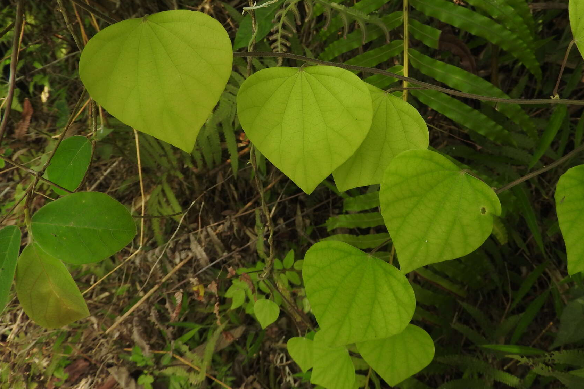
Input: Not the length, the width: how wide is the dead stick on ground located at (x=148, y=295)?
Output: 0.7 cm
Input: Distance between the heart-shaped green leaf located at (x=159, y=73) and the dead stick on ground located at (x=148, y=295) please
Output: 59.7 cm
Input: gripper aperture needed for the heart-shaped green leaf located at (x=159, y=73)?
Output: 9.4 cm
